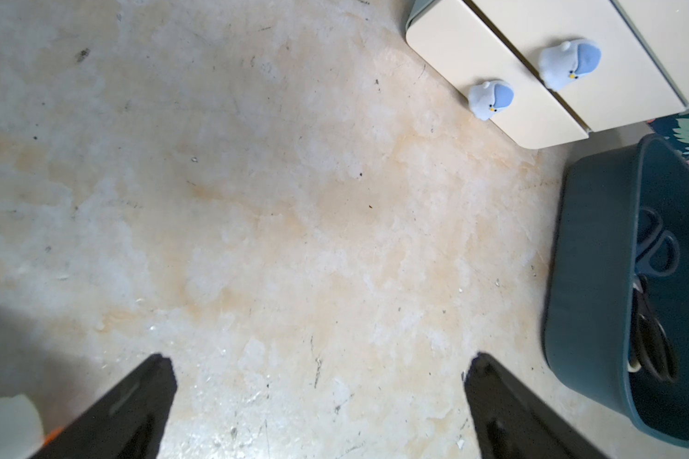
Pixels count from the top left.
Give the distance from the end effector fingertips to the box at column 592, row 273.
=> ~28.0 centimetres
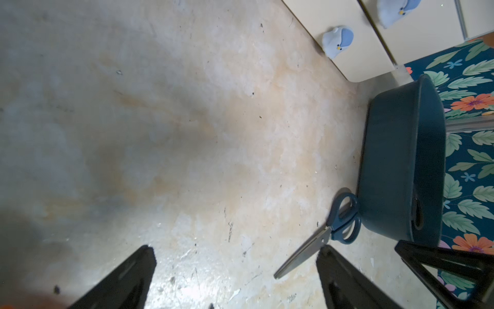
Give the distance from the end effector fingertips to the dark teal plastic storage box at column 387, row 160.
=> ~26.0 centimetres
